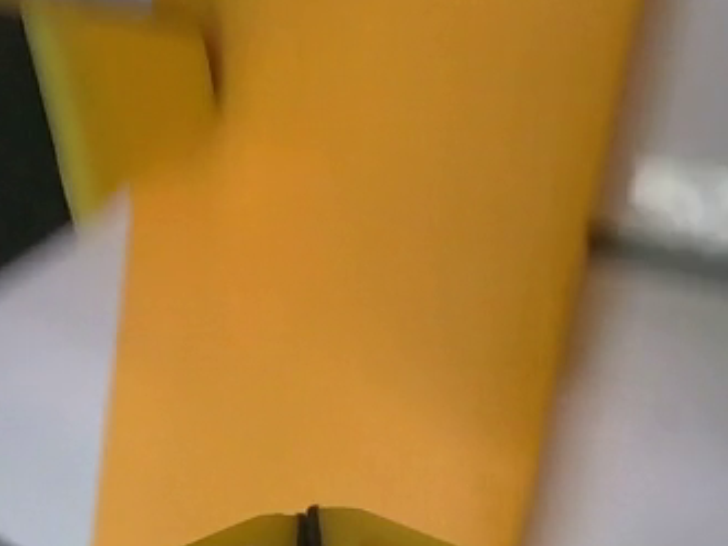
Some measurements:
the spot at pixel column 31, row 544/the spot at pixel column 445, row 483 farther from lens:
The spot at pixel column 31, row 544
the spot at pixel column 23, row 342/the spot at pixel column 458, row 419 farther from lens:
The spot at pixel column 23, row 342
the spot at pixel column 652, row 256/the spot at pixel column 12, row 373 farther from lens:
The spot at pixel column 12, row 373
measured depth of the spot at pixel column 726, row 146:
11.8 cm
